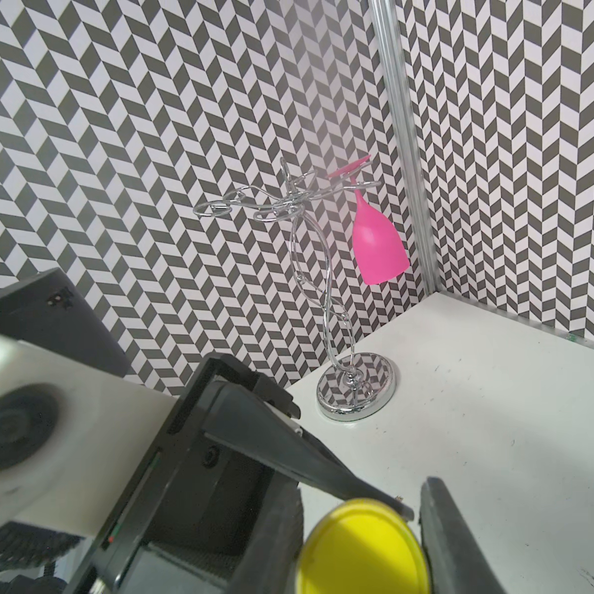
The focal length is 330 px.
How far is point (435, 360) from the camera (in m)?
0.621
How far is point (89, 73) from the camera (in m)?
0.448
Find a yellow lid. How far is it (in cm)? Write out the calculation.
Position in the image: (363, 553)
Endpoints: (303, 546), (419, 546)
Span in the image = 419 - 303 = 116 px
Real span: about 2.9 cm
Distance from the camera = focal length * real span / span in the image = 330 * 2.9 / 116 = 8.2 cm
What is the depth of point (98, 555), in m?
0.113
